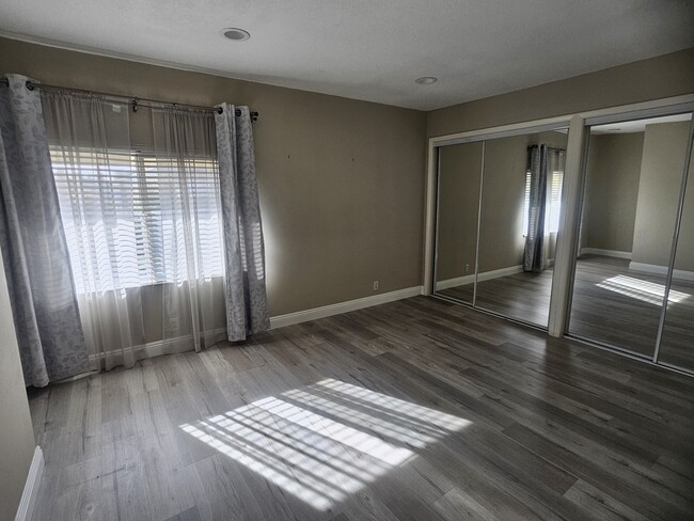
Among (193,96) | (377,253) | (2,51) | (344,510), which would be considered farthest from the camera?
(377,253)

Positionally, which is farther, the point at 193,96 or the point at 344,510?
the point at 193,96

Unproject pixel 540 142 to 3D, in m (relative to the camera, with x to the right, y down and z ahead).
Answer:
(2.30, -1.40, 4.09)

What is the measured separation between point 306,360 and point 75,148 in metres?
2.57

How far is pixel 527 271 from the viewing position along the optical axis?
477 cm

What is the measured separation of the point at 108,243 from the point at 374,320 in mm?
2827

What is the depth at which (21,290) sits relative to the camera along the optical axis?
2.49 metres

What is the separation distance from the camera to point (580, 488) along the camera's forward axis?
5.83 feet

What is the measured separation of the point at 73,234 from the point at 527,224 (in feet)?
16.0

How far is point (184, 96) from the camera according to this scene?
10.3 feet

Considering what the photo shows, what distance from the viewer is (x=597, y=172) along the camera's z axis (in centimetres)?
352

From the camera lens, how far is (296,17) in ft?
7.23

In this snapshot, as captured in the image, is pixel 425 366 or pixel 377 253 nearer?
pixel 425 366

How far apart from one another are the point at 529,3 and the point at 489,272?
11.6ft

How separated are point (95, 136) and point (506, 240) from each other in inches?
190

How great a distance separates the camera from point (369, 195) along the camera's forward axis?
449 centimetres

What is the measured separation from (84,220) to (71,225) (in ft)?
0.34

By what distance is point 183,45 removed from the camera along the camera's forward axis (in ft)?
8.67

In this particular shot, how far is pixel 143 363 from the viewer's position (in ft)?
10.4

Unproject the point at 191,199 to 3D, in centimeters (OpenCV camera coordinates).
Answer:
(-144, -57, 320)

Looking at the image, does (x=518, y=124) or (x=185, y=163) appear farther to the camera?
(x=518, y=124)

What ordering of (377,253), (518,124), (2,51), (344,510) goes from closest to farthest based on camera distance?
1. (344,510)
2. (2,51)
3. (518,124)
4. (377,253)

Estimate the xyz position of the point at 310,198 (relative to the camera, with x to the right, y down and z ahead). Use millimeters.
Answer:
(-425, -721, 3973)
